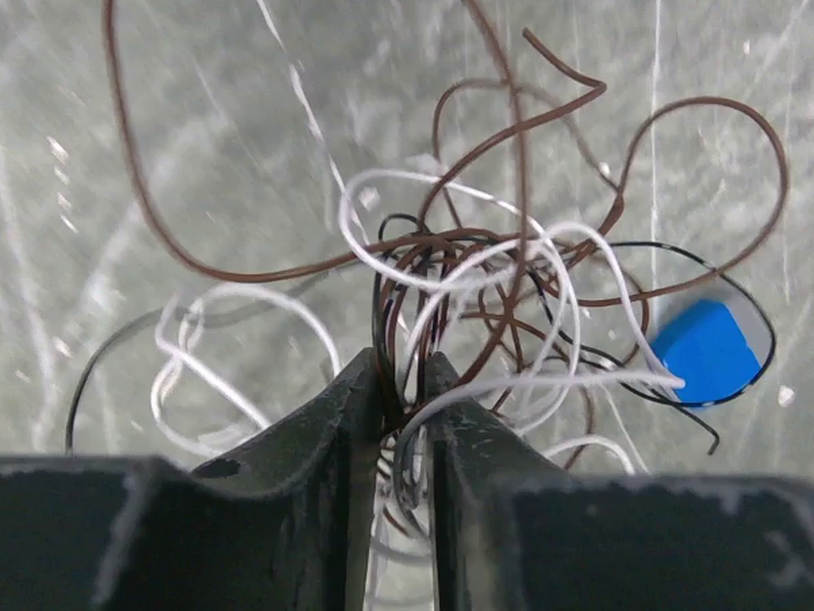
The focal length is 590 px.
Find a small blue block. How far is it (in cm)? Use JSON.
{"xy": [701, 346], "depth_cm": 27.5}
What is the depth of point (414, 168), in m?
0.263
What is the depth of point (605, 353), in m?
0.288
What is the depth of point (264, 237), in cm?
25.5
